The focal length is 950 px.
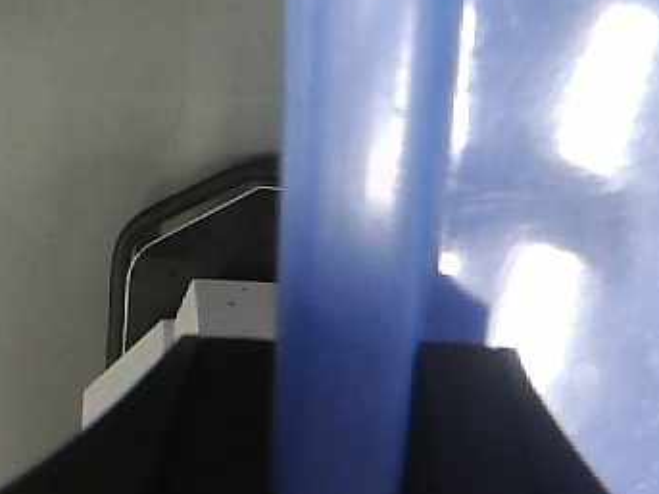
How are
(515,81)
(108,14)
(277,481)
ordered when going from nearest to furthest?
(277,481), (515,81), (108,14)

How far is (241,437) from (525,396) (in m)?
0.031

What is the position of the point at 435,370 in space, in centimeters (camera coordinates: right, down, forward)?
(1.2, 1.4, 10.6)

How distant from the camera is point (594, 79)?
0.134 meters

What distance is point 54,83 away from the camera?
3.063 ft

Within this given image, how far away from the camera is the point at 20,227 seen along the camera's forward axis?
998mm

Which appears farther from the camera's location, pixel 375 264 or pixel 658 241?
pixel 658 241

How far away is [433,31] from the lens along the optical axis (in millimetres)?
106

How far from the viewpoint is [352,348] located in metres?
0.100

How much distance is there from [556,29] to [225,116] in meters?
0.927

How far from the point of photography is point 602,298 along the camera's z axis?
0.484 feet

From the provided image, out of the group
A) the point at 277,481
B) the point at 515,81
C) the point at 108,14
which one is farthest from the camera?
the point at 108,14

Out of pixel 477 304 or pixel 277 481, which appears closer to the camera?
pixel 277 481

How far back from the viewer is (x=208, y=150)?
106.4cm

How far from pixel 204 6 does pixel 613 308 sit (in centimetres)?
89.9

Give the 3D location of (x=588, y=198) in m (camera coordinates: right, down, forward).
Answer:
(0.038, -0.007, 0.138)

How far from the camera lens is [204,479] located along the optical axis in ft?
0.295

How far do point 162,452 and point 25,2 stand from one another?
2.977 feet

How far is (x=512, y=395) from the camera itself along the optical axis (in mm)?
103

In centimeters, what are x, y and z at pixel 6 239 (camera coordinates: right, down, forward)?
(-34.1, -0.8, 100.1)

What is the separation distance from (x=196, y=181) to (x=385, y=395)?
984 millimetres

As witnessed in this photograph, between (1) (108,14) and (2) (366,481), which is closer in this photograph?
(2) (366,481)

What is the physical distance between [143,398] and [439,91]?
5.3 cm
